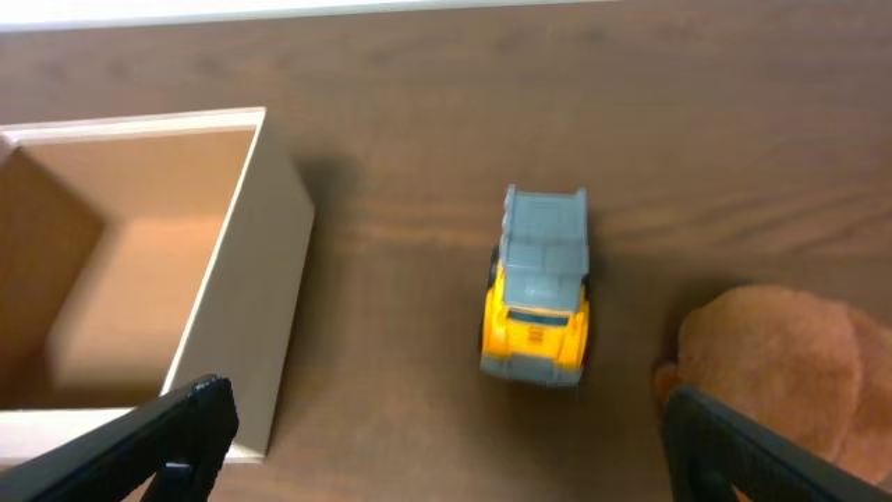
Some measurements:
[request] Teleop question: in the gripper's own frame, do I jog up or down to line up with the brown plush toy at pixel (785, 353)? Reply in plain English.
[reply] The gripper should go down.
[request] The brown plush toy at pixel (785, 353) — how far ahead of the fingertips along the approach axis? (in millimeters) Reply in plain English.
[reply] The brown plush toy at pixel (785, 353): 85 millimetres.
